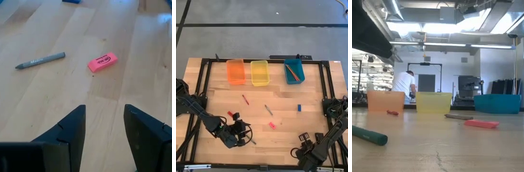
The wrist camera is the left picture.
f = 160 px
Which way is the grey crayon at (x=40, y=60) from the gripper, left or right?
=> Confirmed: left.
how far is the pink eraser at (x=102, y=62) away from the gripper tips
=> The pink eraser at (x=102, y=62) is 16.9 cm away.
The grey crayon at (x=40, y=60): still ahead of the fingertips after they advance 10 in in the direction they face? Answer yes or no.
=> no
